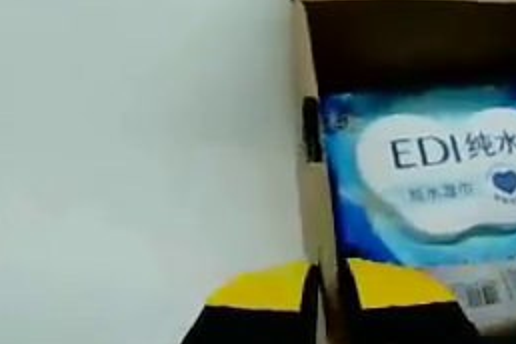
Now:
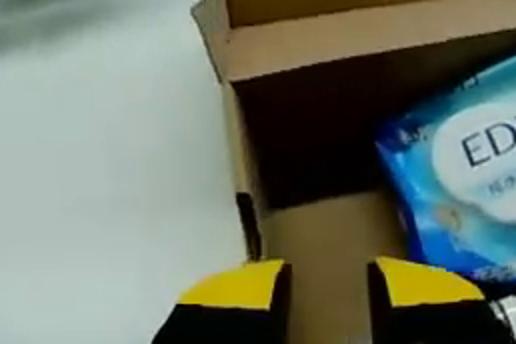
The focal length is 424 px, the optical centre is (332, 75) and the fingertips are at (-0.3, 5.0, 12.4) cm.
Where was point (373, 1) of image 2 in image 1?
out of view
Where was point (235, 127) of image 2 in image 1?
[303, 42]
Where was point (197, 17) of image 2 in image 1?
out of view
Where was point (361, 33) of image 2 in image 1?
out of view
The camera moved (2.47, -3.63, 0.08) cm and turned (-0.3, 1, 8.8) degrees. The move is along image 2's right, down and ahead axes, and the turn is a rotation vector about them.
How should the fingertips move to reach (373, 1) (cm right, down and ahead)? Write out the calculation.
In image 1: out of view, so can't triangulate
Depth by eye ≈ 35.8 cm
Right of the camera ≈ 3.5 cm
Down from the camera ≈ -6.4 cm
Offset = (right, down, depth) − fingertips = (3.5, -6.4, 35.8) − (-0.3, 5.0, 12.4) = (3.8, -11.4, 23.4) cm
Would the fingertips close on that exact spot? no
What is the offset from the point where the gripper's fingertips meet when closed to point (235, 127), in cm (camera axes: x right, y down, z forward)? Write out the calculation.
In image 1: (303, 42)
Lens distortion: small
With the camera's turn undone = (303, 42) rotated by (0.3, -1, -8.8) degrees = (291, 45)
Parallax in y = 45 − 127 = -82 px
Pixels from centre = 45 − 75 = -30 px
Depth = (focal length × move down − pixels from centre × move ahead) / parallax = (424 × (-3.63) − (-30) × 0.08) / (-82) = (-1539.12 − (-2.4)) / (-82) = -1536.72 / (-82) = 18.7 cm
Right of the camera = (x − centre x) × depth / focal length = (235 − 332) × 18.7 / 424 = -4.3 cm
Down from the camera = (y − centre y) × depth / focal length = (127 − 75) × 18.7 / 424 = 2.3 cm
Offset = (right, down, depth) − fingertips = (-4.3, 2.3, 18.7) − (-0.3, 5.0, 12.4) = (-4.0, -2.7, 6.3) cm
Would the fingertips close on that exact spot? no
